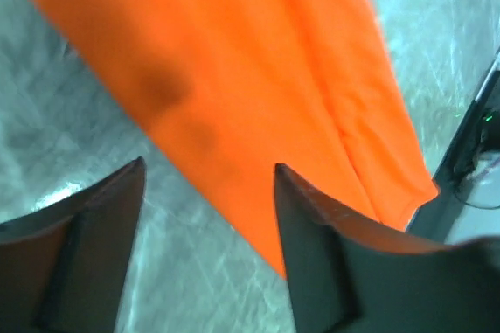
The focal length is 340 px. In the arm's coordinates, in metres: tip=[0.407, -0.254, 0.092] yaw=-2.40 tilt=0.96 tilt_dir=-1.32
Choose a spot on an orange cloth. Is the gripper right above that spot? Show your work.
Orange cloth: at (229, 31)
Going straight down, the gripper lands at: (149, 151)
Gap right in the picture ≈ 0.050 m
Gap up in the picture ≈ 0.075 m
Picture right, in the arm's axes = (cos(yaw), sin(yaw)) = (cos(-2.40), sin(-2.40)) = (-0.737, -0.675)
Picture up, in the arm's axes = (-sin(yaw), cos(yaw)) = (0.675, -0.737)
Move = gap right × picture right + gap up × picture up = 0.050 × (-0.737, -0.675) + 0.075 × (0.675, -0.737) = (0.014, -0.089) m
New position = tip + move = (0.407, -0.254) + (0.014, -0.089) = (0.421, -0.343) m
Length of the move = √(0.014² + (-0.089)²) = 0.090 m
Lined up (within 0.02 m)? 0.090 ≥ 0.02, so no
